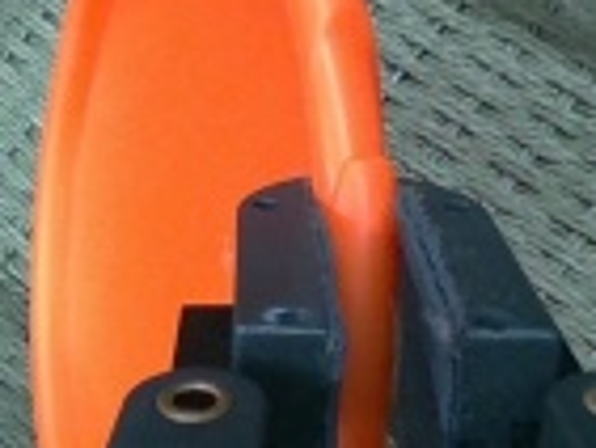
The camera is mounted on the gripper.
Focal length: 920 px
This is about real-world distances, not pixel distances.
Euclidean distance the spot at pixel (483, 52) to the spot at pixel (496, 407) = 9.4 inches.
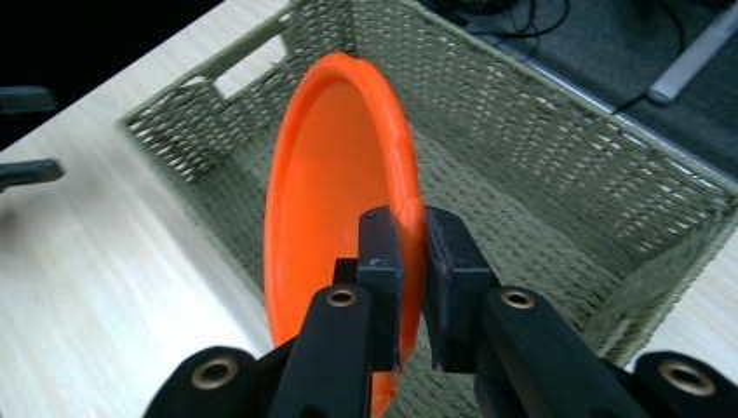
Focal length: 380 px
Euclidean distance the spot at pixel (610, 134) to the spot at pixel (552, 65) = 53.1 inches.
